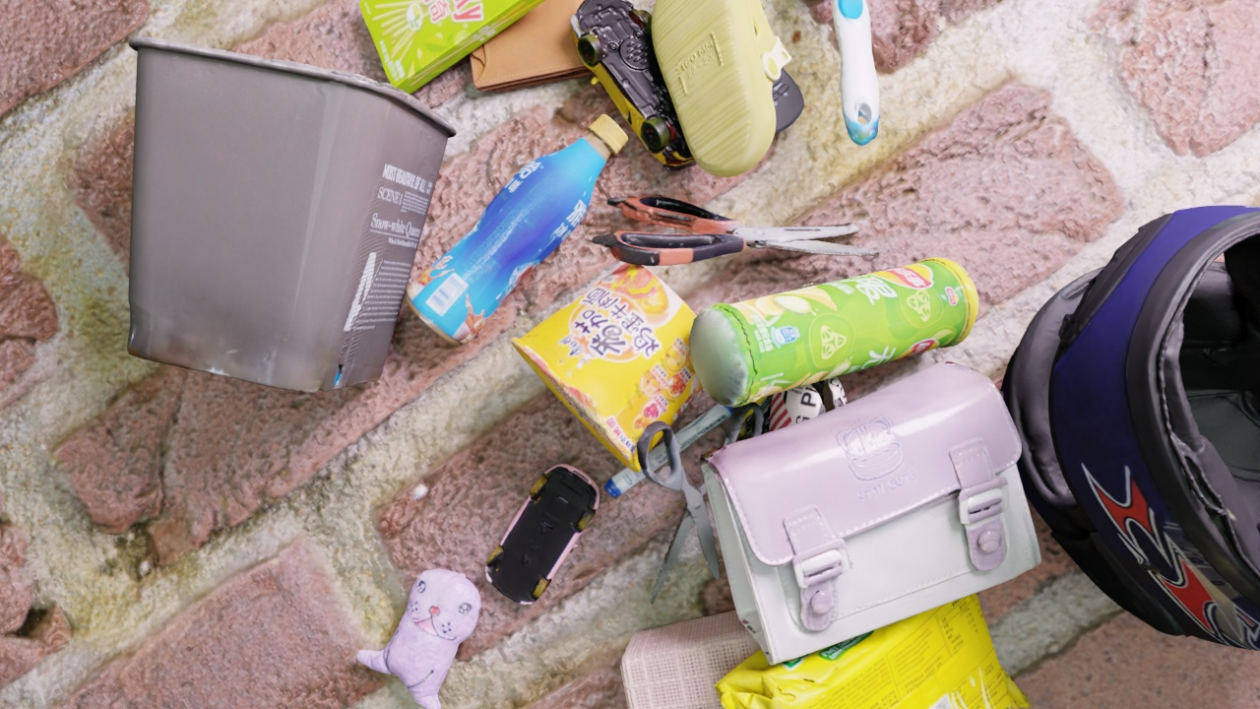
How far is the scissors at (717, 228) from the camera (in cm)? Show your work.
Opposite edges: (601, 234), (852, 234)
True size parallel to the image plane ~ 19.6 cm
Size in the image = 852 - 601 = 251 px
Focal length ~ 900 px
Distance from the camera = focal length * true size / size in the image = 900 * 19.6 / 251 = 70.3 cm
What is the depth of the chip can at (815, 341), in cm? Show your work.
Opposite edges: (691, 364), (974, 284)
True size parallel to the image plane ~ 21.3 cm
Size in the image = sqrt((974 - 691)**2 + (364 - 284)**2) = 294 px
Distance from the camera = focal length * true size / size in the image = 900 * 21.3 / 294 = 65.2 cm
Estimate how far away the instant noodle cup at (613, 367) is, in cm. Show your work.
Opposite edges: (512, 340), (639, 468)
True size parallel to the image plane ~ 13.7 cm
Size in the image = sqrt((639 - 512)**2 + (468 - 340)**2) = 180 px
Distance from the camera = focal length * true size / size in the image = 900 * 13.7 / 180 = 68.5 cm
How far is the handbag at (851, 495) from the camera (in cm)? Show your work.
Opposite edges: (724, 564), (1020, 454)
True size parallel to the image plane ~ 21.3 cm
Size in the image = sqrt((1020 - 724)**2 + (564 - 454)**2) = 316 px
Distance from the camera = focal length * true size / size in the image = 900 * 21.3 / 316 = 60.7 cm
